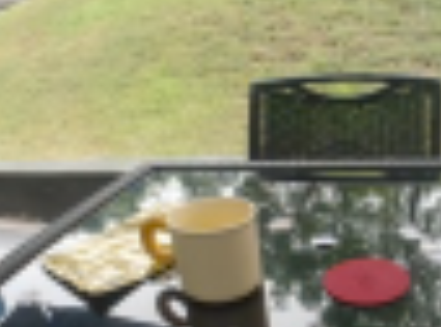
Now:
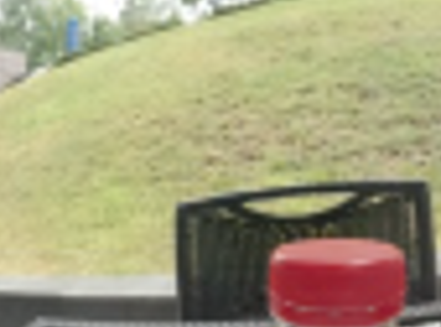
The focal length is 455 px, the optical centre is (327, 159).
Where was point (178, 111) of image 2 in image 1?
[226, 11]
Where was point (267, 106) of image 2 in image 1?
[312, 10]
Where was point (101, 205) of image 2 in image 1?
[150, 94]
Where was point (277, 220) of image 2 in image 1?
[328, 100]
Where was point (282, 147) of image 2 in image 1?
[324, 49]
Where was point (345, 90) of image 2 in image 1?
[386, 2]
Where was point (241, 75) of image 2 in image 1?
out of view
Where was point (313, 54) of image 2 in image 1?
out of view
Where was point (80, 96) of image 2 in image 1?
out of view
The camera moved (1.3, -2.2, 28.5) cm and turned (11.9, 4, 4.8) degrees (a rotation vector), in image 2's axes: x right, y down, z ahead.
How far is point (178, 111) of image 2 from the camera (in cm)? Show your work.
In image 1: (226, 11)
Lens distortion: too large to triangulate
Estimated depth ≈ 376.4 cm
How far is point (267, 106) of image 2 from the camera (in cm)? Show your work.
In image 1: (312, 10)
Lens distortion: too large to triangulate
Estimated depth ≈ 361.8 cm
